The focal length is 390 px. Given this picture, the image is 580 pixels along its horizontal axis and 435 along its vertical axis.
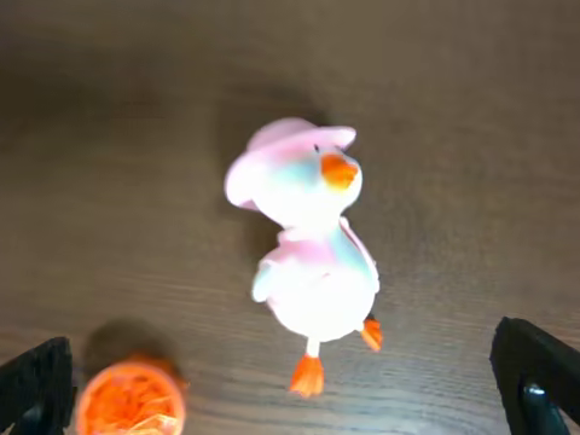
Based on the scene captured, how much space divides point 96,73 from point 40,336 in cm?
15.0

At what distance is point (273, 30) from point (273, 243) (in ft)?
0.400

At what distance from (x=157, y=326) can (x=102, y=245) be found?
0.179 feet

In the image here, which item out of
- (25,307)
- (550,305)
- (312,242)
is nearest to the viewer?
(312,242)

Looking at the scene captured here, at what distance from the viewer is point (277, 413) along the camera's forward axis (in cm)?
21.5

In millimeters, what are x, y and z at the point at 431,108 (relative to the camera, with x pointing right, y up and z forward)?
(81, 63, 230)

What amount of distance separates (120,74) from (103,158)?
0.049m

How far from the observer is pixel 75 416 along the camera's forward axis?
20.6 centimetres

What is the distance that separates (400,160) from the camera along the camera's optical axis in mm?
227

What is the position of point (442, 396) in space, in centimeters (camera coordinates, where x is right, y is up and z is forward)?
(8.5, -10.0, 22.4)

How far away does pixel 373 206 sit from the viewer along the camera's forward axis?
22.5 cm

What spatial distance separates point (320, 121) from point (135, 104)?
0.105 meters

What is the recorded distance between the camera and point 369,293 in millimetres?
182

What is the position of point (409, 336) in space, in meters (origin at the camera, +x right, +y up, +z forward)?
(0.066, -0.066, 0.224)

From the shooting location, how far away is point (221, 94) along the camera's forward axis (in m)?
0.220

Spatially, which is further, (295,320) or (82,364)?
(82,364)

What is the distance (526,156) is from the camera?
0.767 ft

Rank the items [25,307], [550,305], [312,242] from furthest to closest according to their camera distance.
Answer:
[550,305], [25,307], [312,242]

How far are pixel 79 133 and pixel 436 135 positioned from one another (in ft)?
0.666

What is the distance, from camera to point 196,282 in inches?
8.44

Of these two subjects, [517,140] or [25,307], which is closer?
[25,307]

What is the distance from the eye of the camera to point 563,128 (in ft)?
0.776

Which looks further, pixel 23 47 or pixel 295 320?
pixel 23 47
